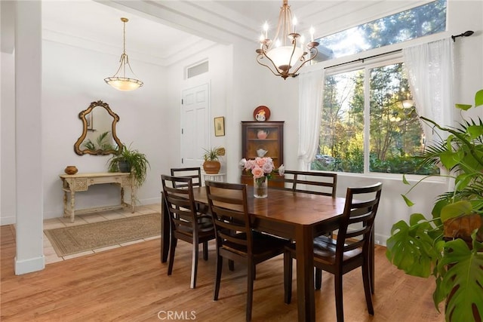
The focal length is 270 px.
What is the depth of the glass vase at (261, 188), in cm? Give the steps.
Edges: (260, 177), (260, 198)
Real span ≈ 19.8 cm
Span in the image = 198 − 177 = 21 px
Distance = focal length × real span / span in the image = 270 × 19.8 / 21 = 254.6 cm
